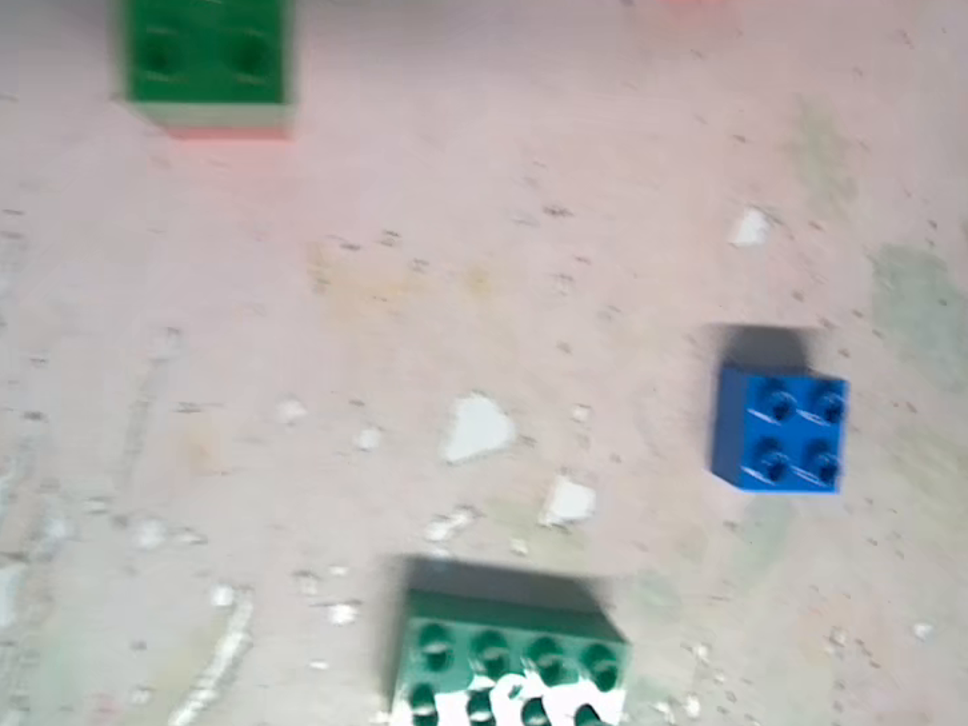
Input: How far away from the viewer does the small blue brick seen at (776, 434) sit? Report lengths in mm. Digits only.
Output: 255
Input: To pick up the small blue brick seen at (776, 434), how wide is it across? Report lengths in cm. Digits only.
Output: 3.5
